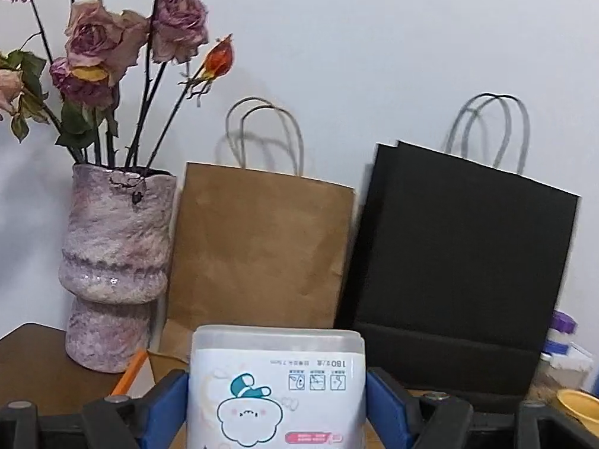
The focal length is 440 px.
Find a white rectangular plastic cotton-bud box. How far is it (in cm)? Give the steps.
Pixel: (275, 398)
Edge pixels: (187, 415), (365, 415)
Size in pixels = 365 - 187 = 178 px
Physical size ≈ 5.5 cm
Distance = focal length × physical size / size in pixels = 440 × 5.5 / 178 = 13.6 cm
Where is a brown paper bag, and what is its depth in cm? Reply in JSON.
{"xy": [258, 251], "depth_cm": 51.4}
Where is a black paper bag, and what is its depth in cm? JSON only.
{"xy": [459, 248], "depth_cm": 46.3}
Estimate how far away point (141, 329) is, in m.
0.520
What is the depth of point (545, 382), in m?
0.500
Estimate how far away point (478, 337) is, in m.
0.478
